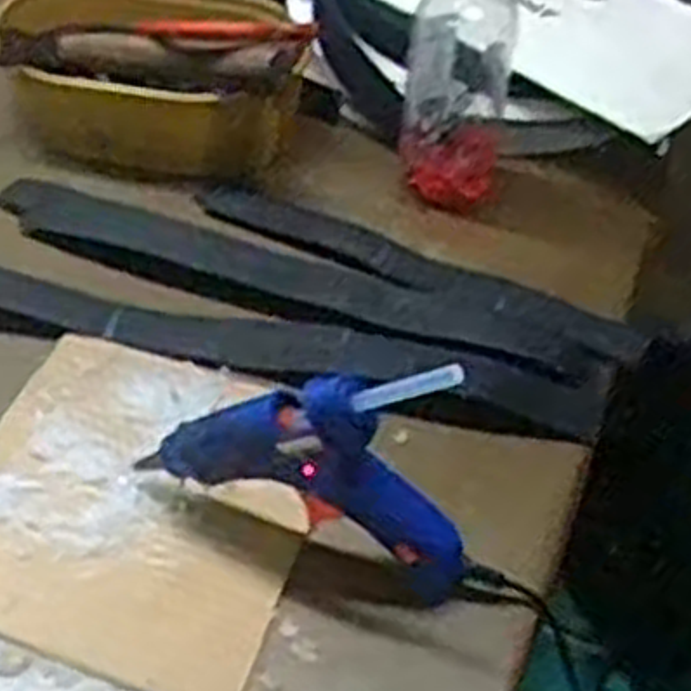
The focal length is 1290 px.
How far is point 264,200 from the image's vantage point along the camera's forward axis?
738 millimetres

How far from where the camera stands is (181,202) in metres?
0.730

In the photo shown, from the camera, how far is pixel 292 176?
76.4cm

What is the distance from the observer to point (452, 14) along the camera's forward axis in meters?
0.716

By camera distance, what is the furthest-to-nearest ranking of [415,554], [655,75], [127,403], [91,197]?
[655,75] → [91,197] → [127,403] → [415,554]

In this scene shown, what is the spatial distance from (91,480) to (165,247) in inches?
6.71

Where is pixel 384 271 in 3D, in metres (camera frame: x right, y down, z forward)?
(0.020, -0.039, 0.692)

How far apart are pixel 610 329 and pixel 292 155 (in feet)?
0.735

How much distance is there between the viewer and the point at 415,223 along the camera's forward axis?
0.753 m

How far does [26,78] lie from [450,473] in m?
0.333

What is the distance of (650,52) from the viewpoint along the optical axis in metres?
0.869

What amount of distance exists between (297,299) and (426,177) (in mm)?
132

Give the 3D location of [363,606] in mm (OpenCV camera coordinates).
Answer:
(7, 110, 542)

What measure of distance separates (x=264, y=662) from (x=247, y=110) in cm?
32.6

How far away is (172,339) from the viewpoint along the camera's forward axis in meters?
0.648

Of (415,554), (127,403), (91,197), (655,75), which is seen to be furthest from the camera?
(655,75)

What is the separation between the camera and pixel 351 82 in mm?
802

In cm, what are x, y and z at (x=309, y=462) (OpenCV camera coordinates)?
(-1.5, 4.7, 51.5)

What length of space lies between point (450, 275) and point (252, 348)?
11.6 centimetres

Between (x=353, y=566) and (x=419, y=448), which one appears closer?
(x=353, y=566)

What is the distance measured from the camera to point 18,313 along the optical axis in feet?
2.132

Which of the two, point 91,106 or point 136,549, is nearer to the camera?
point 136,549

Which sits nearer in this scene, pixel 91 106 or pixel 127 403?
pixel 127 403
